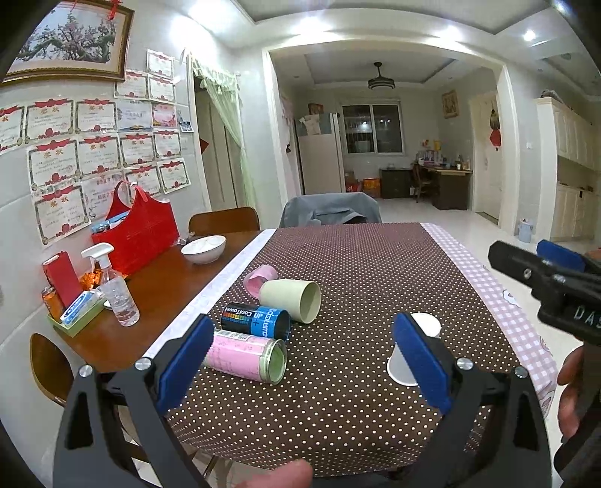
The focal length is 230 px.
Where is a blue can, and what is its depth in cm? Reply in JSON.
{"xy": [257, 321], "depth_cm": 35.5}
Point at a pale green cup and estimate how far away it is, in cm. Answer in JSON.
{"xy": [293, 298], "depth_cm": 39.4}
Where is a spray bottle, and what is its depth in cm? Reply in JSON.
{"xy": [115, 291], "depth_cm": 41.9}
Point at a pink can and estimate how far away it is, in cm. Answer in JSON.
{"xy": [246, 357], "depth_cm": 28.3}
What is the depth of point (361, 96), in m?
4.099
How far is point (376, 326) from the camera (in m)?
0.387
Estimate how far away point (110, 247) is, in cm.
40.7
